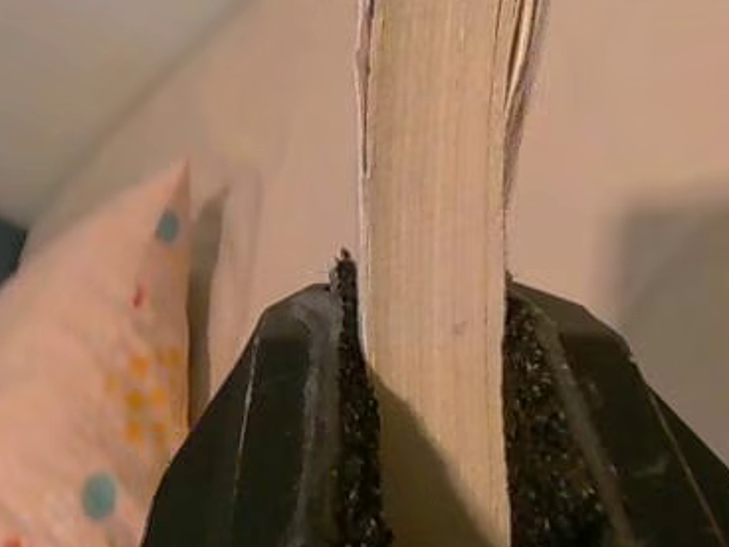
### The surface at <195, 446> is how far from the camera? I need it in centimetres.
6.8 cm.

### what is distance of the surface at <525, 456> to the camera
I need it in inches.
2.8 in.

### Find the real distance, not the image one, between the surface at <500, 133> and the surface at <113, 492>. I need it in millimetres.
534 mm.

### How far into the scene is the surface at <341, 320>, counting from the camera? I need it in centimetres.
8.3 cm.

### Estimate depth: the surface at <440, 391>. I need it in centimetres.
7.6 cm.

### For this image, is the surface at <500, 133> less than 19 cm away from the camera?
Yes.

